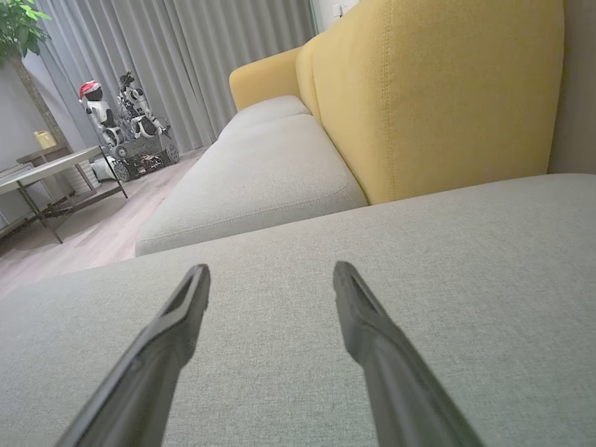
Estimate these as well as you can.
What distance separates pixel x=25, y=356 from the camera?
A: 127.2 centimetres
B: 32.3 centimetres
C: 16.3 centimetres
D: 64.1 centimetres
B
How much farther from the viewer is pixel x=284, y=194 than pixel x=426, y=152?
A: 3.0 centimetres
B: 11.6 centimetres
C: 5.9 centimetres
B
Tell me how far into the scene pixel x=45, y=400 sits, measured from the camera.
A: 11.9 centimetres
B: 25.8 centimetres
B
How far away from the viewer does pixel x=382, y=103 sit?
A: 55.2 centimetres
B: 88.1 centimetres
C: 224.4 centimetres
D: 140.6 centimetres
A
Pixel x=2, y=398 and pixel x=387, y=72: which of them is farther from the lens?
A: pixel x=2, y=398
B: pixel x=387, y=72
B
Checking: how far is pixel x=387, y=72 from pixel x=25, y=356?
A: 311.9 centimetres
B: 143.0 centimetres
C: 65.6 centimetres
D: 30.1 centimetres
C
